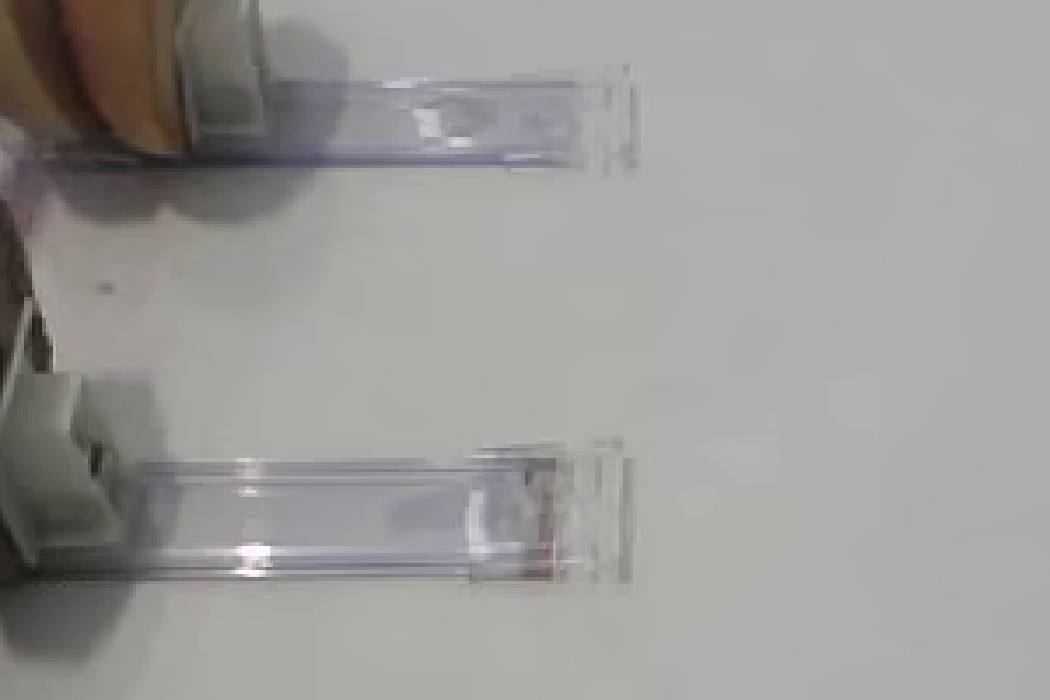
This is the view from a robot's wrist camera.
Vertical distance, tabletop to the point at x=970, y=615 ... 0 millimetres
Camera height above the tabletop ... 317 millimetres
